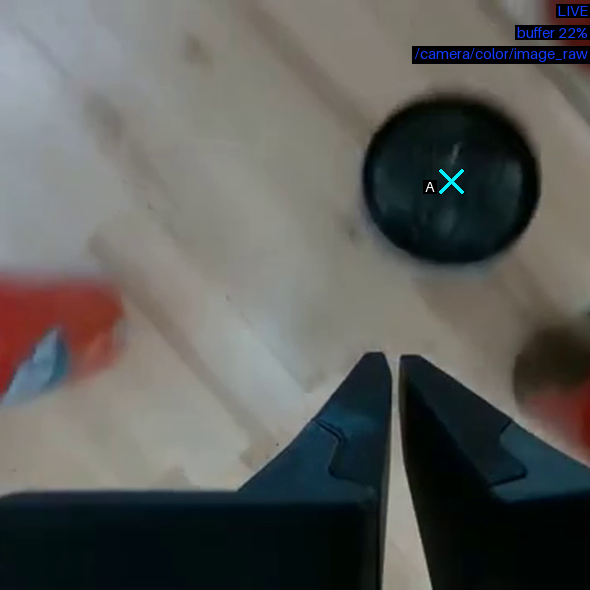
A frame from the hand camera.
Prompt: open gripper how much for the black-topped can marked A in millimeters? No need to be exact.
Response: 54 millimeters, roughly.

